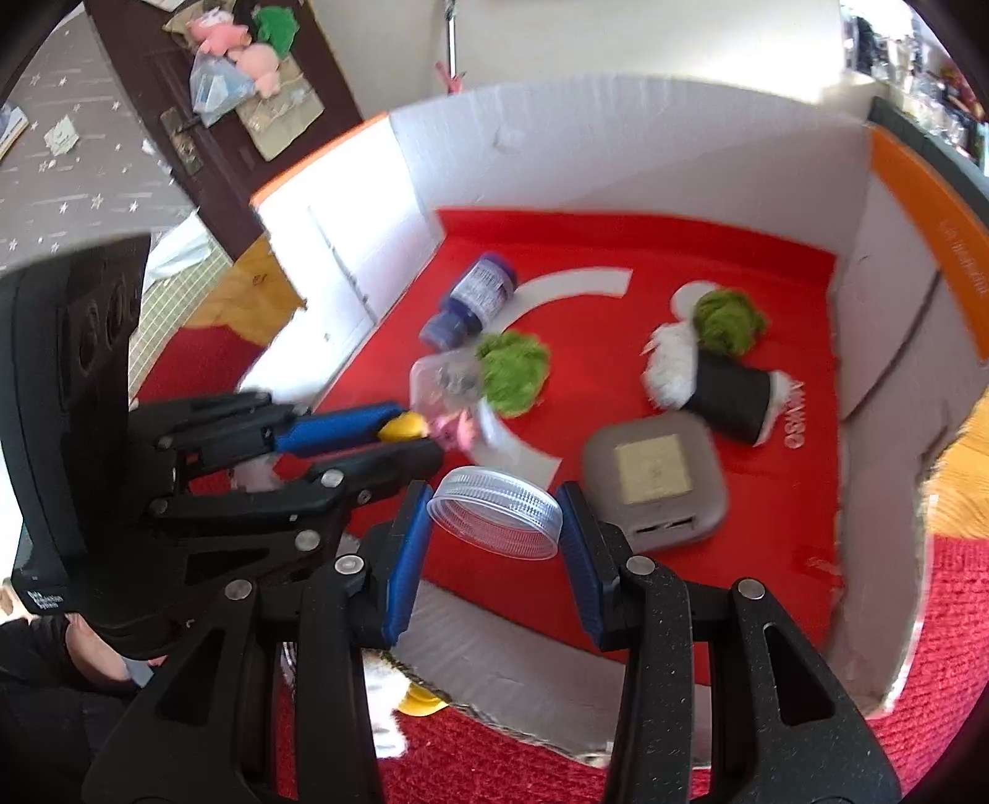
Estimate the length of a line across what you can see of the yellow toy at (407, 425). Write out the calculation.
True size ≈ 1.9 cm
Edge pixels: (378, 431), (425, 422)
Apparent size = sqrt((425 - 378)^2 + (431 - 422)^2) = 48 px
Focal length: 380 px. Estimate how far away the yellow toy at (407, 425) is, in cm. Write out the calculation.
Depth = focal length * true size / apparent size = 380 * 1.9 / 48 = 15.0 cm
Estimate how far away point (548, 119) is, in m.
0.16
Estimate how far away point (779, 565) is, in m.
0.10
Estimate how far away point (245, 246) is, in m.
1.04
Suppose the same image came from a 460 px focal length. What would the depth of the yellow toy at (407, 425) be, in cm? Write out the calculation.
Depth = focal length * true size / apparent size = 460 * 1.9 / 48 = 18.2 cm
